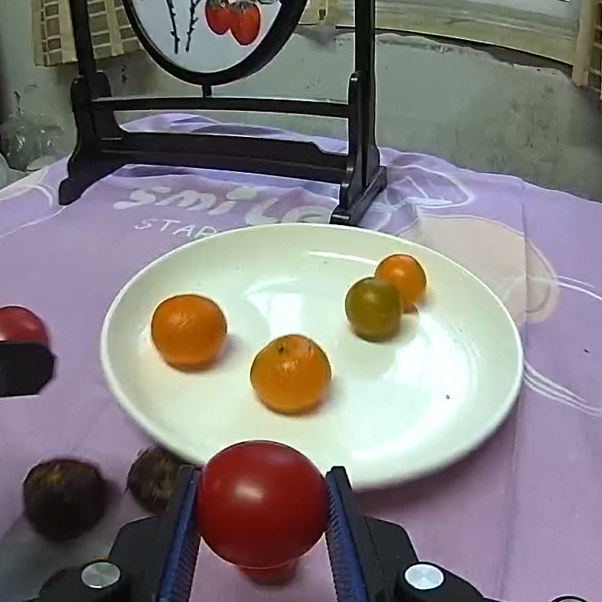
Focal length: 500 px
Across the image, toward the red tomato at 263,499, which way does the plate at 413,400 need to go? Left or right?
left
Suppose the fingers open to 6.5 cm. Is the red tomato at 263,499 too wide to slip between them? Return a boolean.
false
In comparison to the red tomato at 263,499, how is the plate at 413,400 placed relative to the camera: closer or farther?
farther
